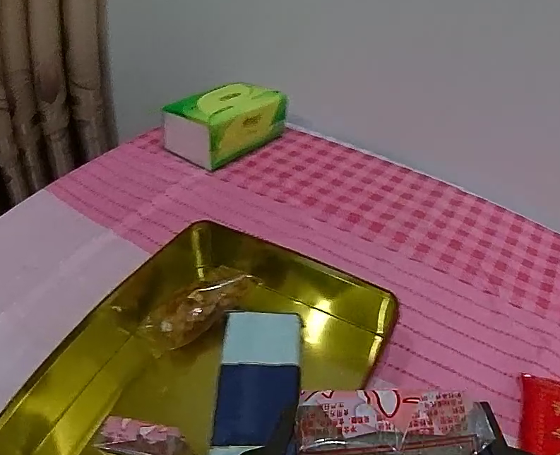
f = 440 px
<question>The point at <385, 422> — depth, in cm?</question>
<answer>Looks like 9.5 cm.</answer>
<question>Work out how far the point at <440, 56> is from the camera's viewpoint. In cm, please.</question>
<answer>The point at <440, 56> sits about 44.6 cm away.</answer>
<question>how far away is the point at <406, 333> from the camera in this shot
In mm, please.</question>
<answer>Around 318 mm.</answer>
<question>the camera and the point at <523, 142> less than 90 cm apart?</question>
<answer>yes</answer>
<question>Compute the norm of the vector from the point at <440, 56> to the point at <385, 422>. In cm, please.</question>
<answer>Looks like 45.3 cm.</answer>
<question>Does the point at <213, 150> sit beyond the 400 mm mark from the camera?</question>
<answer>yes</answer>
